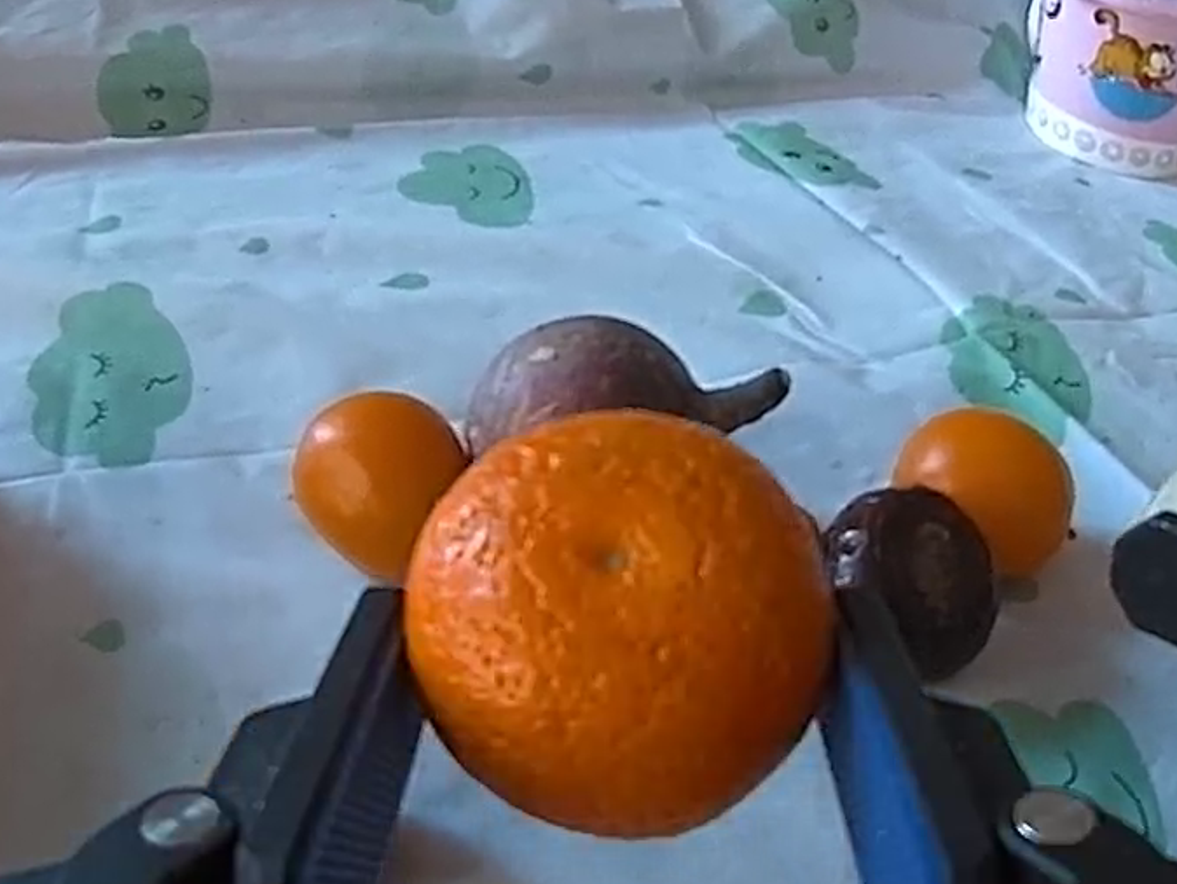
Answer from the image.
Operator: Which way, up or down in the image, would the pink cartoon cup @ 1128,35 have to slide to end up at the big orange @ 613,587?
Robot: Down.
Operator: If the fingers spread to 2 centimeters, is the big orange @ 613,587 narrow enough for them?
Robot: No.
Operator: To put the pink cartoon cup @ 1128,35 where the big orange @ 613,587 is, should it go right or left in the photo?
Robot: Left.
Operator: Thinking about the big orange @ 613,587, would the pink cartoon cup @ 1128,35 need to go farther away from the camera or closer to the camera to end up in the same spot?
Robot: Closer.
